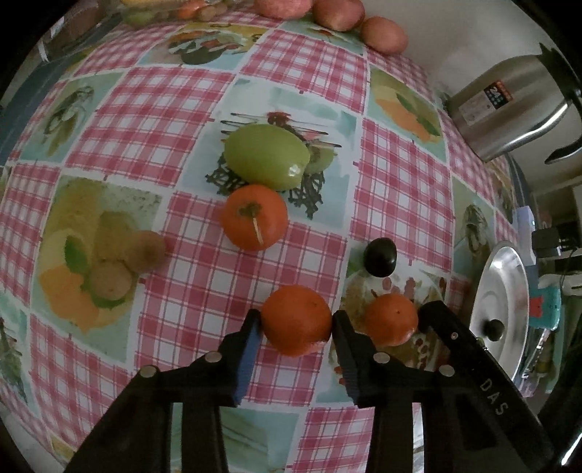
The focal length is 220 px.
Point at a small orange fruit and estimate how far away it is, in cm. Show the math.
Position in the image: (295, 316)
Opposite edges: (261, 320), (331, 320)
Size in the image = 331 - 261 = 70 px
Actual size ≈ 3.6 cm
Depth = focal length × actual size / size in the image = 220 × 3.6 / 70 = 11.3 cm
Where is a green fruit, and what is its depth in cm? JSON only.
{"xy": [265, 155], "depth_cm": 11.2}
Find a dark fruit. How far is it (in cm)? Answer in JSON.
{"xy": [381, 253], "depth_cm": 13.6}
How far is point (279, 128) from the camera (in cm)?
11.6
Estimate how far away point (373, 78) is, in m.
0.188
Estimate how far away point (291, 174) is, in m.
0.121
